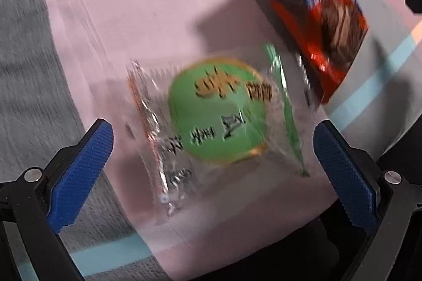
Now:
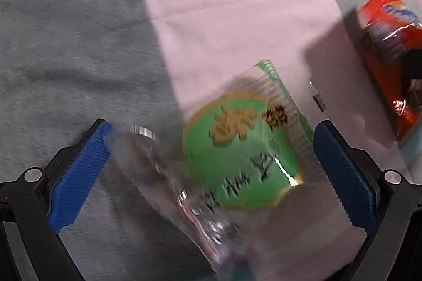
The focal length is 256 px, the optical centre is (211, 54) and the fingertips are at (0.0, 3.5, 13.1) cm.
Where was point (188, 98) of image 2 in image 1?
[71, 71]
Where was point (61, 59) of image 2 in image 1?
out of view
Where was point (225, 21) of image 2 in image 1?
out of view
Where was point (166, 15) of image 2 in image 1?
[60, 1]
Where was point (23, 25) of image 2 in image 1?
out of view
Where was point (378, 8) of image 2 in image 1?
out of view
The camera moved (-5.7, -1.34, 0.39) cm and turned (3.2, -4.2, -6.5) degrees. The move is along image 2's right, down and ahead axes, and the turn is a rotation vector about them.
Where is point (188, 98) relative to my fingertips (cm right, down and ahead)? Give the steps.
In image 1: (71, 71)
Lens distortion: too large to triangulate
Estimated depth ≈ 12.8 cm
Right of the camera = (x − centre x) × depth / focal length = (188 − 211) × 12.8 / 256 = -1.2 cm
Down from the camera = (y − centre y) × depth / focal length = (98 − 54) × 12.8 / 256 = 2.2 cm
Offset = (right, down, depth) − fingertips = (-1.2, 2.2, 12.8) − (0.0, 3.5, 13.1) = (-1.2, -1.3, -0.3) cm
Would closing now pinch that exact spot? maybe
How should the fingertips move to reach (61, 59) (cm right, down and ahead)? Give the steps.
In image 1: out of view, so can't triangulate
Estimated depth ≈ 12.2 cm
Right of the camera ≈ -8.2 cm
Down from the camera ≈ 0.3 cm
Offset = (right, down, depth) − fingertips = (-8.2, 0.3, 12.2) − (0.0, 3.5, 13.1) = (-8.2, -3.2, -0.9) cm
Would closing now pinch that exact spot? no
